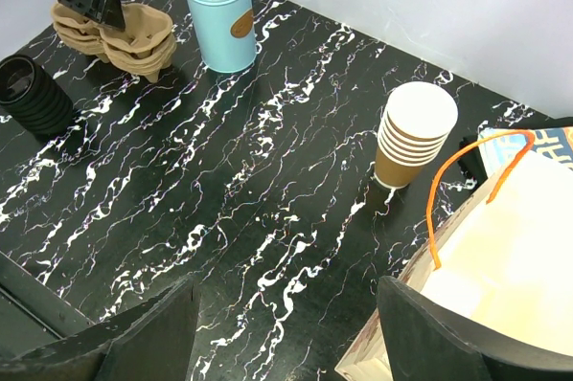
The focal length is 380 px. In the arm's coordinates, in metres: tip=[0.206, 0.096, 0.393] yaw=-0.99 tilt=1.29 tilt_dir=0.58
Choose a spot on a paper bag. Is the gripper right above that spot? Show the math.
Paper bag: pixel (513, 256)
Spot straight below the gripper: (291, 364)
Gap right in the image: about 0.172 m
Gap up in the image: about 0.057 m
Image right, in the arm's axes = (cos(yaw), sin(yaw)) = (cos(-0.99), sin(-0.99)) = (0.549, -0.836)
Image up, in the arm's axes = (-sin(yaw), cos(yaw)) = (0.836, 0.549)
Move = gap right * image right + gap up * image up = 0.172 * (0.549, -0.836) + 0.057 * (0.836, 0.549) = (0.142, -0.112) m
New position = tip + move = (0.206, 0.096) + (0.142, -0.112) = (0.348, -0.016) m
Distance to move = sqrt(0.142^2 + (-0.112)^2) = 0.181 m
Lined up (within 0.02 m)? 0.181 >= 0.02, so no
